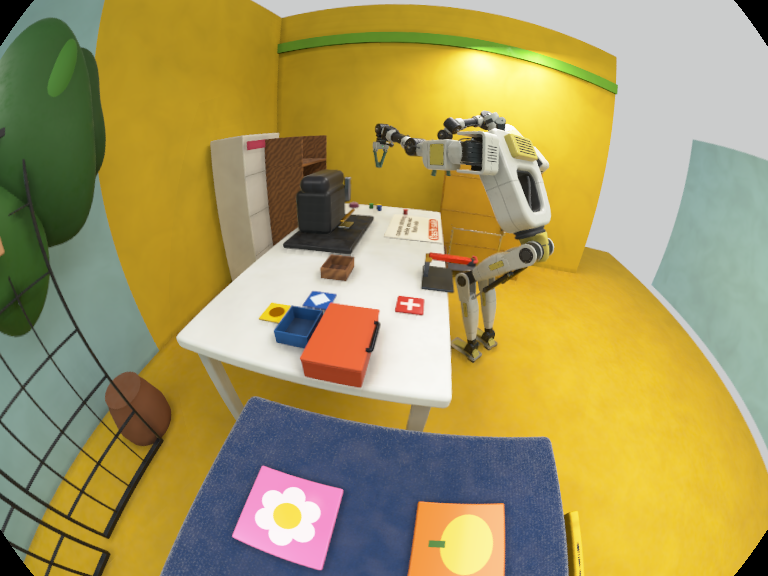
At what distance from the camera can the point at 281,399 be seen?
4.382ft

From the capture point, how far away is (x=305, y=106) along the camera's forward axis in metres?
2.428

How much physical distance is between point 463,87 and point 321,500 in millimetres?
3055

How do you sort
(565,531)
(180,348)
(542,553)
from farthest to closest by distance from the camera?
(180,348) > (565,531) > (542,553)

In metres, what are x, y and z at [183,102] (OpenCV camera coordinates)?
(-1.432, -1.325, 1.255)

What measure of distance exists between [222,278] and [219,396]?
4.223 ft

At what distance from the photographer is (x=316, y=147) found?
2.325 m

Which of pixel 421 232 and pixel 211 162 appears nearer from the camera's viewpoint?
pixel 421 232

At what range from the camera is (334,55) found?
208.9cm

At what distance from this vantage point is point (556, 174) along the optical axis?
93.17 inches

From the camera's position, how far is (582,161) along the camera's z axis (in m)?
2.211

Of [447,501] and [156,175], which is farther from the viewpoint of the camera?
[156,175]

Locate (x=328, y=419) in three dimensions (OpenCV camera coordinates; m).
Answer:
(-0.115, 0.273, 0.515)

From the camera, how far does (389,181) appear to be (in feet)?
9.067

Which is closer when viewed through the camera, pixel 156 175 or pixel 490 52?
pixel 156 175

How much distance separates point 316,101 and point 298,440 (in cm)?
304.4

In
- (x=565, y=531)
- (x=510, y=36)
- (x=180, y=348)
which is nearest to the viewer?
(x=565, y=531)

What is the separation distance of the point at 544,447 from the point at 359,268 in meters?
0.878

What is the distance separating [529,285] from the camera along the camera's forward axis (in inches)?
100.37

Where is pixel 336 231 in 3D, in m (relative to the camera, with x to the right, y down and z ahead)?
(-0.239, -0.284, 1.342)

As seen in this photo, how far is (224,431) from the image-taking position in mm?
1104

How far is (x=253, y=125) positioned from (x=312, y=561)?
3026mm

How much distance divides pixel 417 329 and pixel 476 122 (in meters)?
1.366
